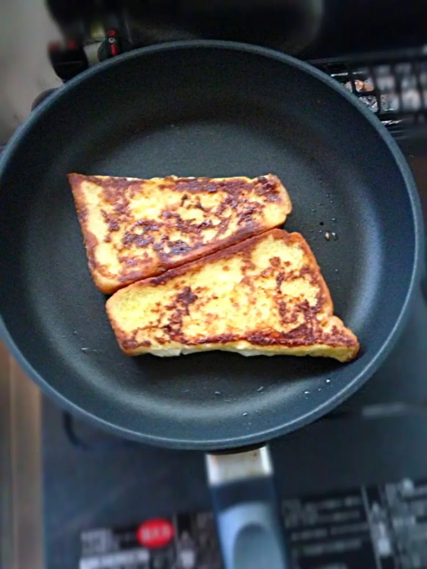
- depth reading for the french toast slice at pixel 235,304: 0.505m.
